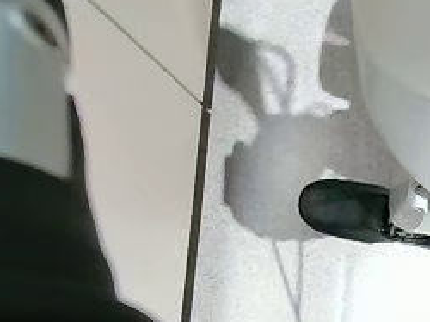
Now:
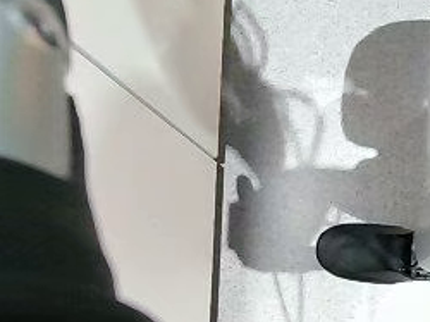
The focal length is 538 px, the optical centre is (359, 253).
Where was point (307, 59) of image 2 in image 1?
[301, 8]
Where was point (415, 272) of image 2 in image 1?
[393, 233]
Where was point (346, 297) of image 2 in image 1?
[325, 252]
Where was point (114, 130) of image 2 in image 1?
[92, 55]
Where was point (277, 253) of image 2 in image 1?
[258, 205]
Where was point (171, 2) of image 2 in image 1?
out of view
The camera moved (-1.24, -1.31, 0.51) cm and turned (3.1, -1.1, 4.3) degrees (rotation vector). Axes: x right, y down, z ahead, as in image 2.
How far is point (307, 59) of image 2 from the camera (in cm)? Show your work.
Match in image 1: (301, 8)
Lens distortion: too large to triangulate
Depth by eye ≈ 62.5 cm
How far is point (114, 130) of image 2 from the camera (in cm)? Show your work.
Match in image 1: (92, 55)
Lens distortion: too large to triangulate
Depth by eye ≈ 34.4 cm
